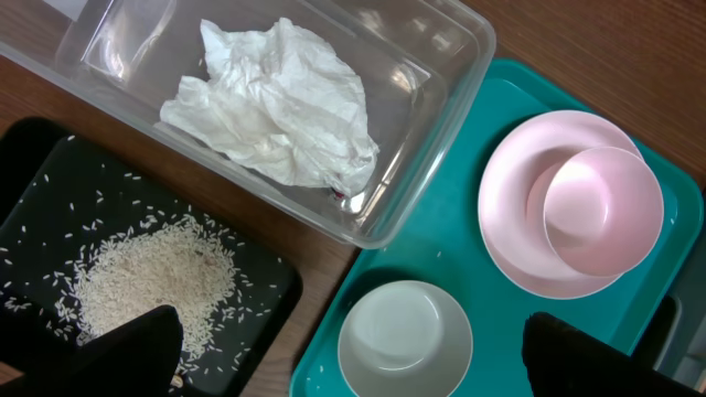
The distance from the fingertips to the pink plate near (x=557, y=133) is 351 mm.
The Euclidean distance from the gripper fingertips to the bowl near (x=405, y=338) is 286 mm.
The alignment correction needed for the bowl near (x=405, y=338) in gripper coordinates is 52 mm right and 209 mm down.
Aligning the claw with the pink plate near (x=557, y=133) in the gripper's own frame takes 206 mm right and 26 mm down.
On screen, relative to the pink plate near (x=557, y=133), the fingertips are lower.
